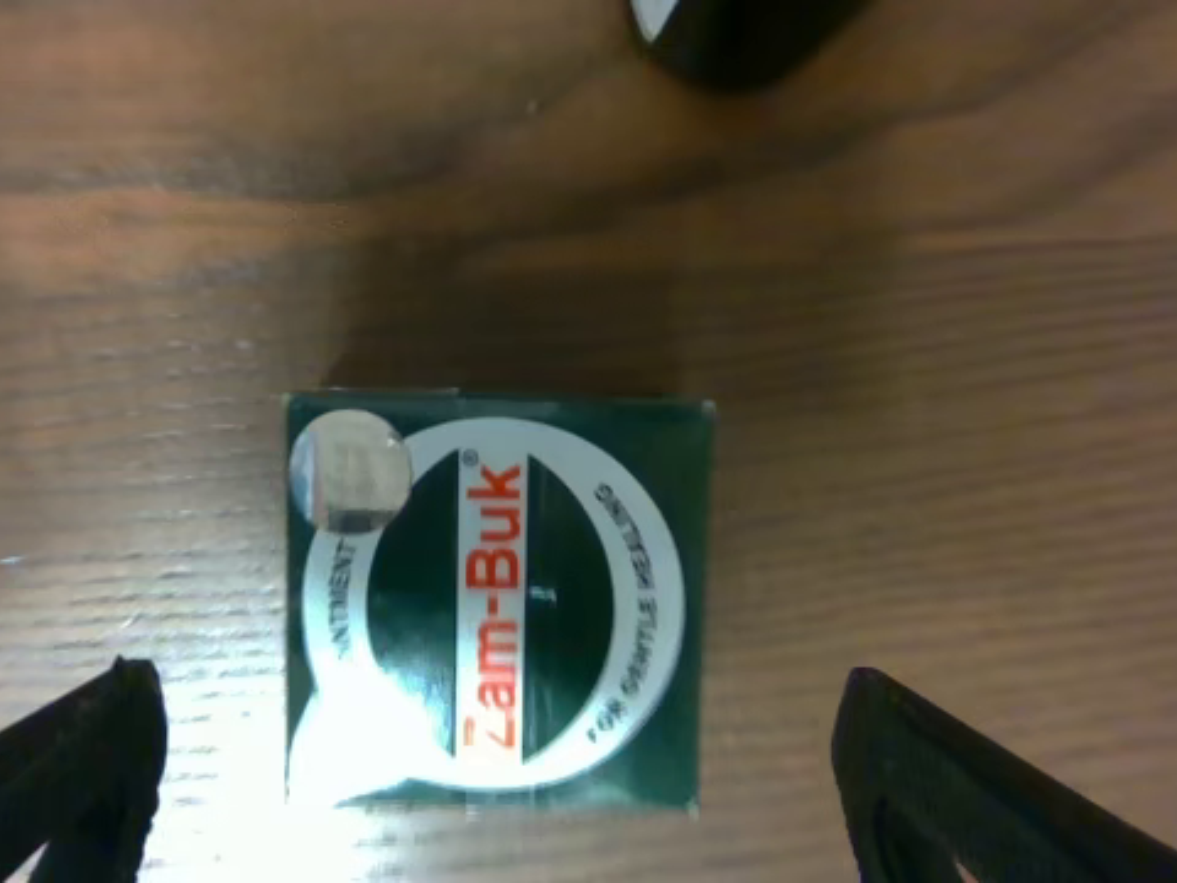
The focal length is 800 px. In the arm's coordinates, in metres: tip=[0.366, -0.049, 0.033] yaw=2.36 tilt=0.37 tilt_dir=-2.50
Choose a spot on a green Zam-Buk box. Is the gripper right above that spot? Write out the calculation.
Green Zam-Buk box: at (496, 516)
Spot straight below the gripper: (489, 667)
Gap right in the image ≈ 0.002 m
Gap up in the image ≈ 0.023 m
Image right, in the arm's axes = (cos(yaw), sin(yaw)) = (cos(2.36), sin(2.36)) = (-0.710, 0.704)
Image up, in the arm's axes = (-sin(yaw), cos(yaw)) = (-0.704, -0.710)
Move = gap right * image right + gap up * image up = 0.002 * (-0.710, 0.704) + 0.023 * (-0.704, -0.710) = (-0.018, -0.015) m
Target = tip + move = (0.366, -0.049) + (-0.018, -0.015) = (0.348, -0.064) m
Length of the move = sqrt((-0.018)^2 + (-0.015)^2) = 0.023 m
Lined up (within 0.02 m)? 0.023 >= 0.02, so no
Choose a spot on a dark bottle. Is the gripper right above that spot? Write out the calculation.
Dark bottle: at (731, 45)
Spot straight below the gripper: (489, 667)
Gap right in the image ≈ 0.042 m
Gap up in the image ≈ 0.098 m
Image right, in the arm's axes = (cos(yaw), sin(yaw)) = (cos(2.36), sin(2.36)) = (-0.710, 0.704)
Image up, in the arm's axes = (-sin(yaw), cos(yaw)) = (-0.704, -0.710)
Move = gap right * image right + gap up * image up = 0.042 * (-0.710, 0.704) + 0.098 * (-0.704, -0.710) = (-0.099, -0.040) m
Target = tip + move = (0.366, -0.049) + (-0.099, -0.040) = (0.267, -0.089) m
Length of the move = sqrt((-0.099)^2 + (-0.040)^2) = 0.107 m
Lined up (within 0.02 m)? 0.107 >= 0.02, so no
